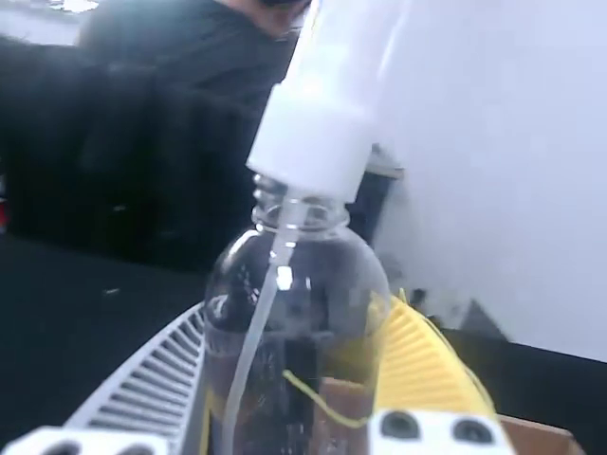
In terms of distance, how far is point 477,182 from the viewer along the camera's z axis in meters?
1.319

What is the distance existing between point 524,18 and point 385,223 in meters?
0.860

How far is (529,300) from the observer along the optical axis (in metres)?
1.031

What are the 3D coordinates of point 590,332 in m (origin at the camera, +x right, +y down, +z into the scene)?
(0.581, 0.214, 0.842)

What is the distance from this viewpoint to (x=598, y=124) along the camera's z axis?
913 mm

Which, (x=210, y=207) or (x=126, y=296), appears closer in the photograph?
(x=126, y=296)

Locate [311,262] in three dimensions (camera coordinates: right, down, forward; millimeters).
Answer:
(4, 8, 88)

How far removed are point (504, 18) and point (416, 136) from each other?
0.489m

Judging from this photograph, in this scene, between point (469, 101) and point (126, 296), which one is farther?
point (469, 101)

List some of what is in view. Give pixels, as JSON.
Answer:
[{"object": "clear bottle", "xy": [314, 283]}]

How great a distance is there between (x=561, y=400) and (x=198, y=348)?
43.1 cm

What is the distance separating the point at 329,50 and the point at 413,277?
1611 mm

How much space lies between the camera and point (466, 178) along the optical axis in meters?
1.382

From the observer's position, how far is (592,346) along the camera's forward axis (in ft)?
2.725

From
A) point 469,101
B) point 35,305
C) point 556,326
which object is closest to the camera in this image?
point 35,305

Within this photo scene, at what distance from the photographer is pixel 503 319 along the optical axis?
112.0 centimetres

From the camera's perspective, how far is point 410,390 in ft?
0.298

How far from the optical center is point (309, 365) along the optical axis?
0.289 feet
